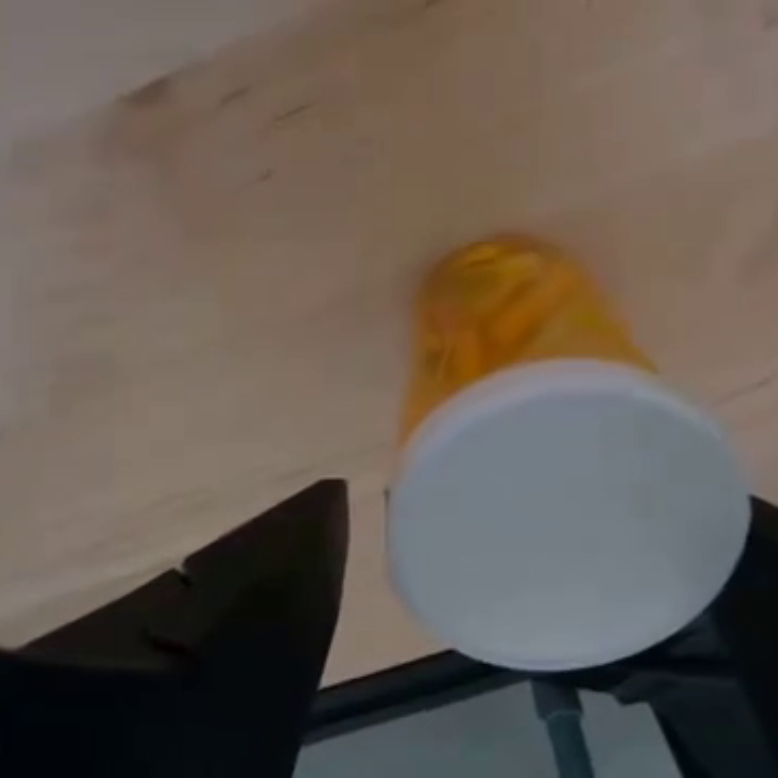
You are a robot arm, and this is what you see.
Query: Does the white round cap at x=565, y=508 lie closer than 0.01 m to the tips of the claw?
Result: no
